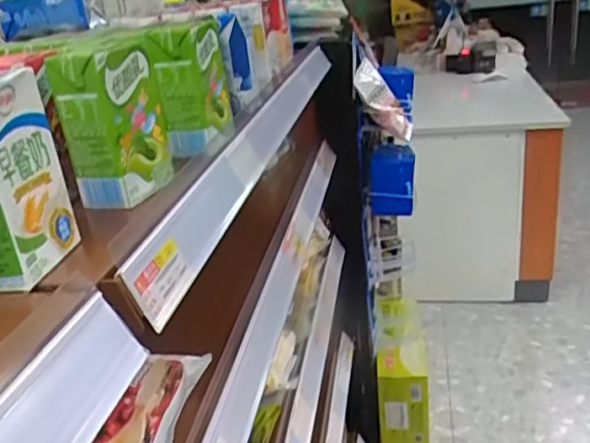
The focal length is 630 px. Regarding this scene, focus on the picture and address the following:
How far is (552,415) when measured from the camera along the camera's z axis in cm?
215.0

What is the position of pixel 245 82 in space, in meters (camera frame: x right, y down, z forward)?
(-0.055, -0.154, 0.696)

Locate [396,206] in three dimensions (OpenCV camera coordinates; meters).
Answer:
(0.210, -0.030, 1.302)

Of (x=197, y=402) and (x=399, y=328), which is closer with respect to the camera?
(x=197, y=402)

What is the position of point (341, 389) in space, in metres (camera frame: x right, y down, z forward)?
(0.097, 0.353, 1.327)

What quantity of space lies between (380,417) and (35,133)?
129.3 centimetres

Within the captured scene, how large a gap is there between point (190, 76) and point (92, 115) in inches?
5.32

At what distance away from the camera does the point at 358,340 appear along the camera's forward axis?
1394mm

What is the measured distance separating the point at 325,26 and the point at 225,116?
75.0cm

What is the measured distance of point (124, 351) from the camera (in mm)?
320

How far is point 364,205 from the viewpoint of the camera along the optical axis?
136.6 cm

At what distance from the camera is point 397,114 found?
4.042 feet

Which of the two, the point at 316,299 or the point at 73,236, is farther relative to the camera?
the point at 316,299

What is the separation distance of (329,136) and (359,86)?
119 millimetres

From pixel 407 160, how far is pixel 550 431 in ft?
4.191

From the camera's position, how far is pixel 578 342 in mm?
2579

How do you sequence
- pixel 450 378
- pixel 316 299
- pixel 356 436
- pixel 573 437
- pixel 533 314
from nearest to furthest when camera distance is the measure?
pixel 316 299, pixel 356 436, pixel 573 437, pixel 450 378, pixel 533 314

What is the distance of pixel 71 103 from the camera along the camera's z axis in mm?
420

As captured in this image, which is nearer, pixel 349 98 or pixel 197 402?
pixel 197 402

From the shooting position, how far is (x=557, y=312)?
273.8 centimetres

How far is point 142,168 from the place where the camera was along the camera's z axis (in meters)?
0.455

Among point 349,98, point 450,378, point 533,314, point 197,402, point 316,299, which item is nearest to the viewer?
point 197,402

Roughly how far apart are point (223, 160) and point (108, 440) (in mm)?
235
